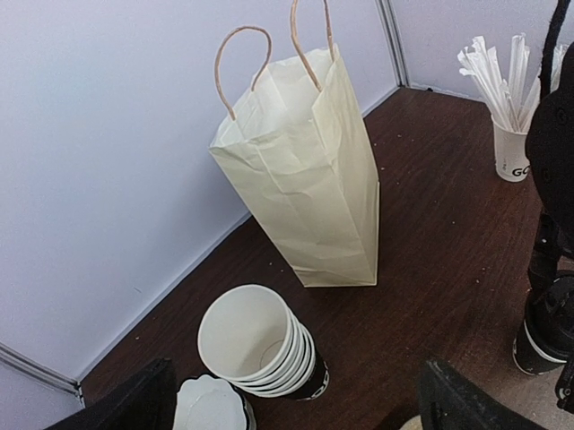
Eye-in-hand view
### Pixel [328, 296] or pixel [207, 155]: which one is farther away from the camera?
Pixel [207, 155]

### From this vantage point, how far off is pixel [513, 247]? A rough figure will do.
36cm

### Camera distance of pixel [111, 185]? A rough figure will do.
45cm

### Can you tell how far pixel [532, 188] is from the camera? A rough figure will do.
40cm

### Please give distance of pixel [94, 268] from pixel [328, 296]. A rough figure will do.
43cm

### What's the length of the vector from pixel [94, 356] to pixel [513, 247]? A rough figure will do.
82cm

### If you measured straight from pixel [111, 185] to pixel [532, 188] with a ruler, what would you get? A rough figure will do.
72cm

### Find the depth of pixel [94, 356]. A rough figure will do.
52cm

